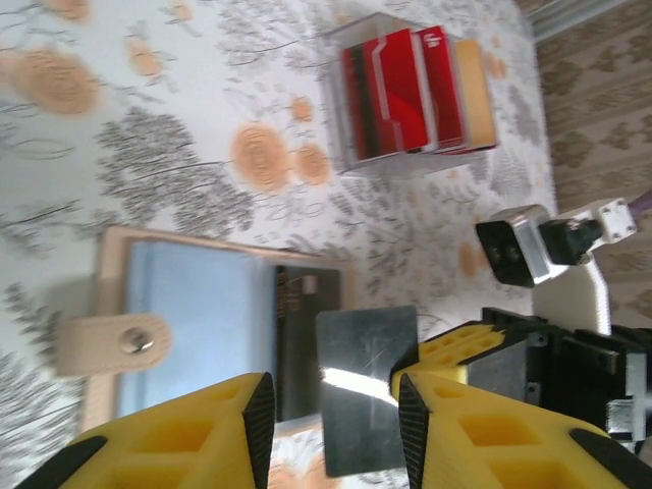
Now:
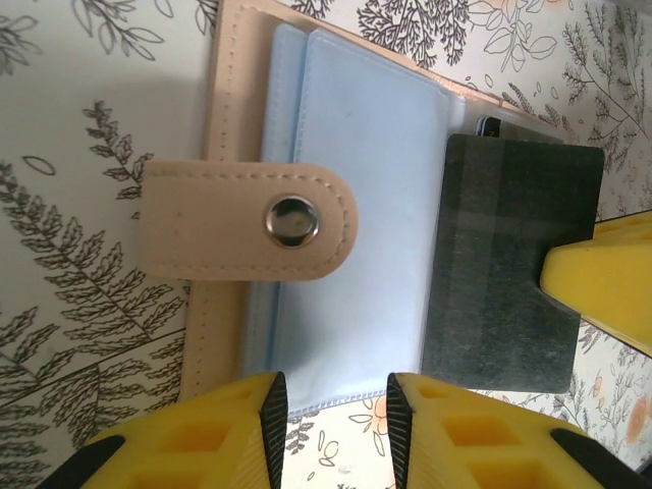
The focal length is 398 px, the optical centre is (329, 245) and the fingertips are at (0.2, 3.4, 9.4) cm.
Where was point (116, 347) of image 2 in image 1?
[16, 423]
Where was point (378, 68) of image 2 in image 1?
[199, 253]
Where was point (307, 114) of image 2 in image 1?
[153, 283]
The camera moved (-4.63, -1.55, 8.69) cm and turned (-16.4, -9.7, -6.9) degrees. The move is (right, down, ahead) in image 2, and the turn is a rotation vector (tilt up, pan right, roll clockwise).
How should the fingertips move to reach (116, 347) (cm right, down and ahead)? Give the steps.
In image 1: (16, 423)
Lens distortion: small
Without the rotation = (16, 423) rotated by (16.4, 9.7, 6.9) degrees = (119, 260)
Shift in y = 260 - 347 = -87 px
Pixels from centre = 260 - 245 = 15 px
Depth = (focal length · move down - pixels from centre · move ahead) / shift = (398 · (-1.55) - 15 · 8.69) / (-87) = (-616.9 - 130.35) / (-87) = -747.25 / (-87) = 8.6 cm
Right of the camera = (x - centre x) · depth / focal length = (116 - 329) · 8.6 / 398 = -4.6 cm
Down from the camera = (y - centre y) · depth / focal length = (347 - 245) · 8.6 / 398 = 2.2 cm
From the fingertips = (right, down, depth) - fingertips = (-4.6, 2.2, 8.6) - (0.2, 3.4, 9.4) = (-4.8, -1.2, -0.8) cm
Between the fingers? maybe
